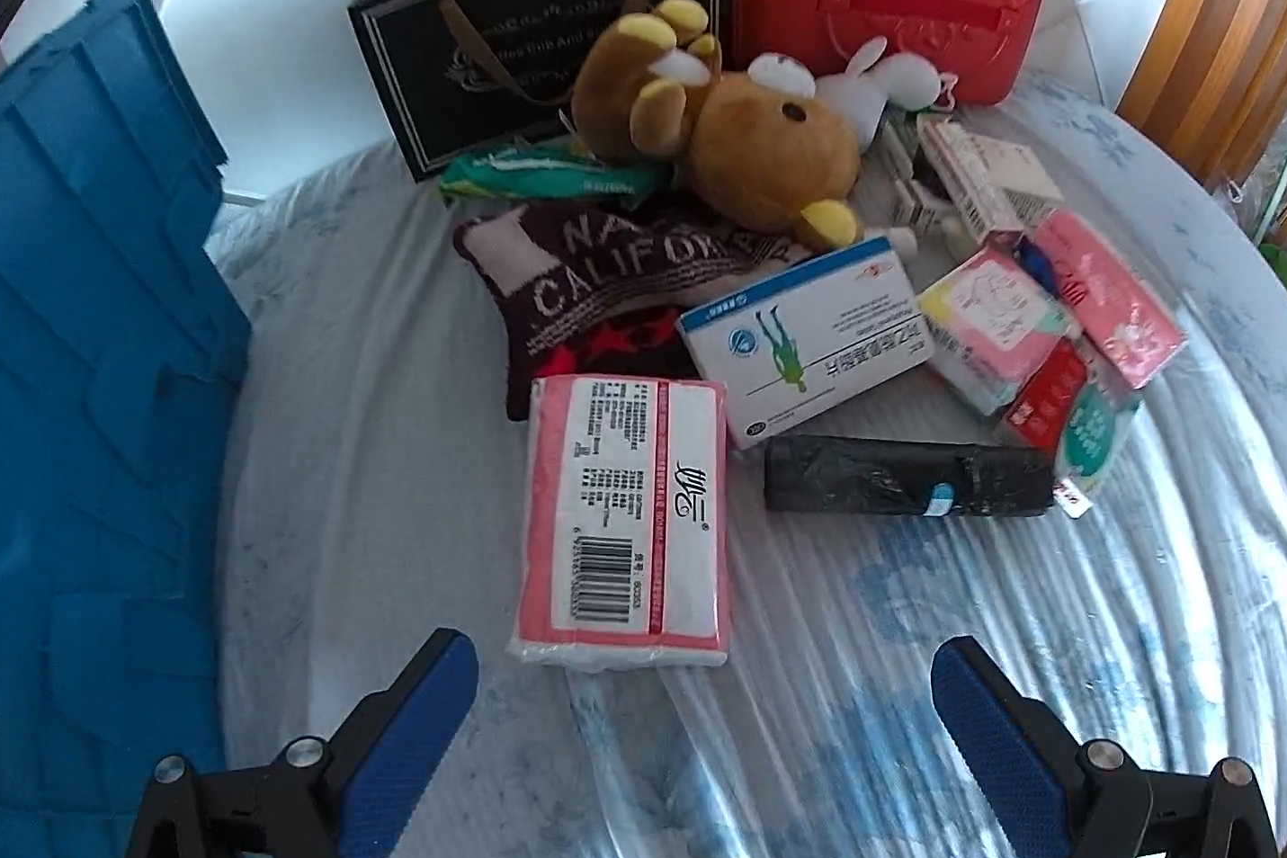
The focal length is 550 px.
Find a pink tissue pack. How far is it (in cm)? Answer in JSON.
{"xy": [624, 521], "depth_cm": 20.1}
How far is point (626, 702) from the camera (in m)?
0.23
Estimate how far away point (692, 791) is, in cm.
21.1
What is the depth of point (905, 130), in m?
0.35
